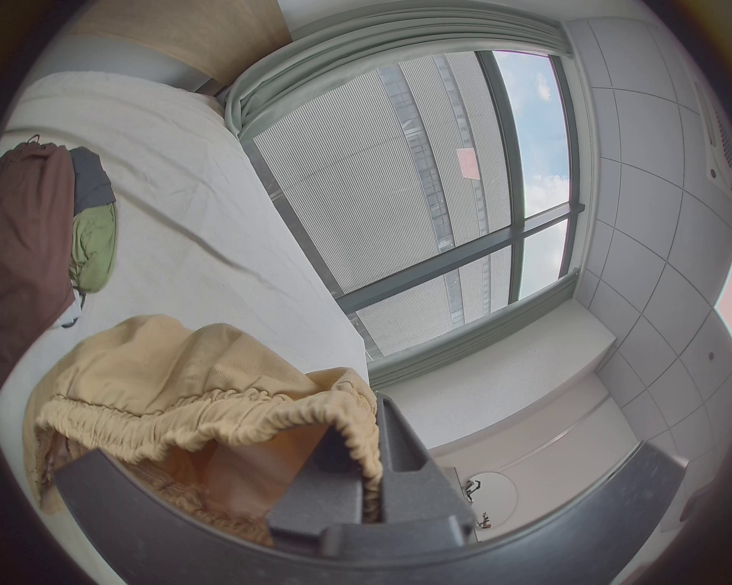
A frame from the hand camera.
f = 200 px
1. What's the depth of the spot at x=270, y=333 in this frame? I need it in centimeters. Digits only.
58
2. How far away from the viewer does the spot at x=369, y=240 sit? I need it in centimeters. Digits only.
133
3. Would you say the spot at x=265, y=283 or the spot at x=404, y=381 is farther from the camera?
spot at x=404, y=381
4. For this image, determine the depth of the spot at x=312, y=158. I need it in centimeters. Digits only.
97
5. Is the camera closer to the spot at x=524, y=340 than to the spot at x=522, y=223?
No
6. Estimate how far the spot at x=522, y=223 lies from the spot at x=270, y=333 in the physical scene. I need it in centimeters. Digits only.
194
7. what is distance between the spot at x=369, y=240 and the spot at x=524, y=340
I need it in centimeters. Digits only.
194
